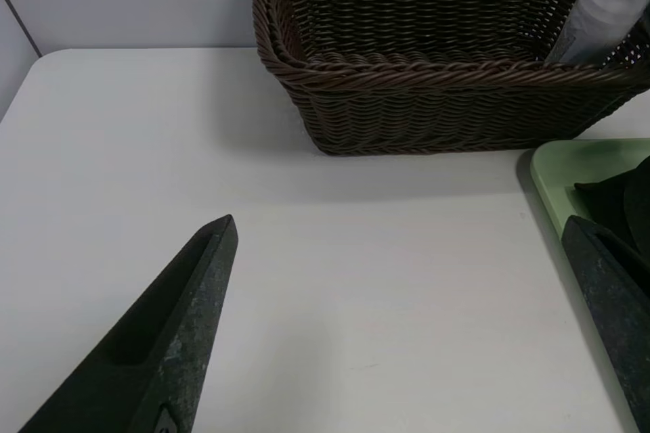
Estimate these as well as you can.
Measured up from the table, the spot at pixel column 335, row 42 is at 22 millimetres.
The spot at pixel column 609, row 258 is 175 millimetres above the table.
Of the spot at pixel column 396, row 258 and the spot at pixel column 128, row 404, the spot at pixel column 128, row 404 is higher.
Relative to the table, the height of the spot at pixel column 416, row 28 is 34 millimetres.
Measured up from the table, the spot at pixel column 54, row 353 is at 0 millimetres.
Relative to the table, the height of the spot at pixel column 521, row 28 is 31 millimetres.
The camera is 256 millimetres above the table.
